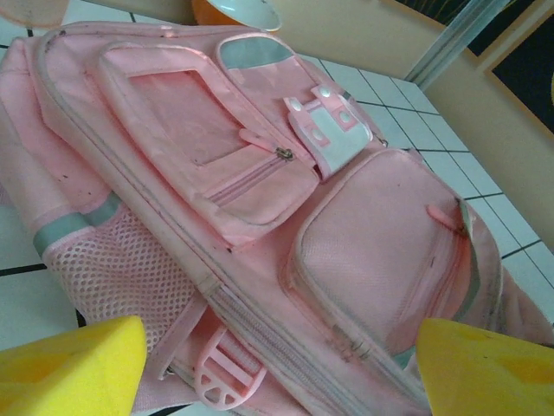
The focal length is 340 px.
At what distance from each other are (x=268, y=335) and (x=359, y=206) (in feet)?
0.416

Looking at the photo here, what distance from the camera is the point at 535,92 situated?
62.6 cm

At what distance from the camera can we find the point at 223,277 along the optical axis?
178mm

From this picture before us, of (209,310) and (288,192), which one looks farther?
(288,192)

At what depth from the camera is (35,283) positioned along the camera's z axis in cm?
19.2

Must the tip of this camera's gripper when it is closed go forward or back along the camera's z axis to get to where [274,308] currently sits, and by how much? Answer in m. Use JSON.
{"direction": "forward", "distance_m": 0.092}

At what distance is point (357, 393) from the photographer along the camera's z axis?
0.606 feet

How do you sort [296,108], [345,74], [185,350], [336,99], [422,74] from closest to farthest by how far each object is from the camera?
1. [185,350]
2. [296,108]
3. [336,99]
4. [345,74]
5. [422,74]

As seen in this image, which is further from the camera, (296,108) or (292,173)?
(296,108)

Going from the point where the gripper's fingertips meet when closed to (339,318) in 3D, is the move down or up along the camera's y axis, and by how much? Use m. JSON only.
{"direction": "down", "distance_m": 0.026}

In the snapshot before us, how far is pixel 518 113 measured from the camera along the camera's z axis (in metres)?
0.648

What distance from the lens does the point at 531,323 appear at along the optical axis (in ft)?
0.944

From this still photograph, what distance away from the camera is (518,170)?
25.63 inches

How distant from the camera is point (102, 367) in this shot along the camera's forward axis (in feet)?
0.238

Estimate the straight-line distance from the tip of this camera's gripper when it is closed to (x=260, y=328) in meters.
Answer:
0.084

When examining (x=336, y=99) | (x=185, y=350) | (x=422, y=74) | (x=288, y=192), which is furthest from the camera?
(x=422, y=74)

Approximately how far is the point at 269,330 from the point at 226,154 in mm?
121

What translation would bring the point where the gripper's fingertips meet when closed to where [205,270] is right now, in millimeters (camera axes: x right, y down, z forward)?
(-38, -3, 84)

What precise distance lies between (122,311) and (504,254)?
1.709 ft

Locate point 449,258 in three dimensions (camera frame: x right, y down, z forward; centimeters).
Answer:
(14.4, 4.0, 28.1)

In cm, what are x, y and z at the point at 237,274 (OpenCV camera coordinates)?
(-2.1, 3.5, 18.6)

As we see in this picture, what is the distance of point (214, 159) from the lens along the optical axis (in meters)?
0.228

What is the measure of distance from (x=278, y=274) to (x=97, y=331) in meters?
0.133

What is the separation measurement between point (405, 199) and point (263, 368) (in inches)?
7.60

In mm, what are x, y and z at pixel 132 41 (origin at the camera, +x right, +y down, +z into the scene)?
(-99, -118, 237)

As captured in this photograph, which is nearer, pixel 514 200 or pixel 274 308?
pixel 274 308

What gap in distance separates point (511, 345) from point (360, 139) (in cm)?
29.1
